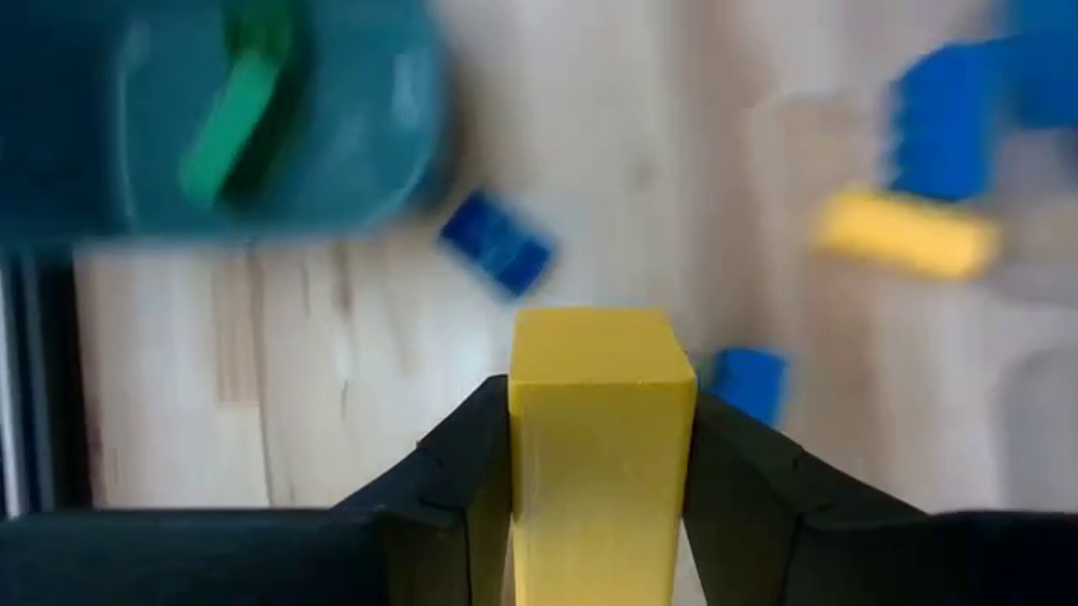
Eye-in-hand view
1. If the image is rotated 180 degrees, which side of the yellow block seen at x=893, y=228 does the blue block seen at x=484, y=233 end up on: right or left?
Right.
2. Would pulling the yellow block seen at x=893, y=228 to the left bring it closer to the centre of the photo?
Yes.
